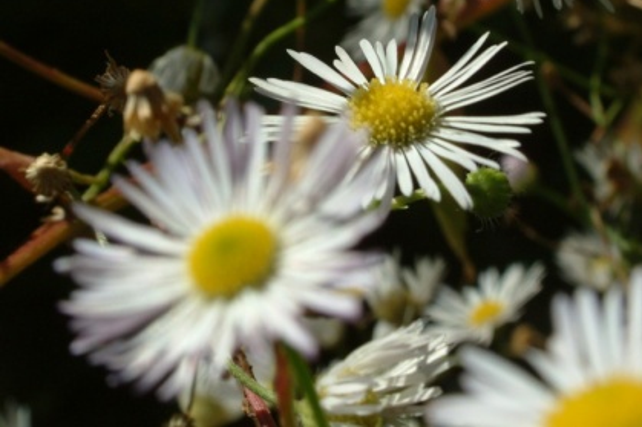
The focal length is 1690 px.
**Depth estimate for the yellow disc floret seen at (x=232, y=256), please. I need it in cm. Tell me briefly.**
Close to 10.4 cm.

**How far should the jaws open to grab the white daisy seen at (x=218, y=251) in cm? Tell me briefly.**
About 2.1 cm.

**Do you think the white daisy seen at (x=218, y=251) or the blurred white flower seen at (x=484, y=303) is closer to the camera? Tell me briefly.**
The white daisy, by the look of it.

